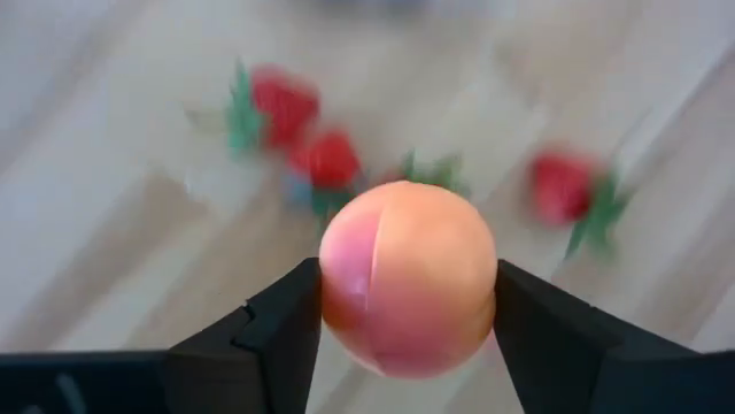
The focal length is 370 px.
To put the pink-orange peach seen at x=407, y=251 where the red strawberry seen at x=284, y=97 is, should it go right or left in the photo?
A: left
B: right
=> A: left
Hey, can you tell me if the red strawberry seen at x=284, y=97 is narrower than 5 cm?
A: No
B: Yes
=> B: Yes
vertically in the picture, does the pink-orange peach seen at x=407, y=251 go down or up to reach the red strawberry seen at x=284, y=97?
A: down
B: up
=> B: up
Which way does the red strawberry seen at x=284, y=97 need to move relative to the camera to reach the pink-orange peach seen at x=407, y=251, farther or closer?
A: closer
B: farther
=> A: closer
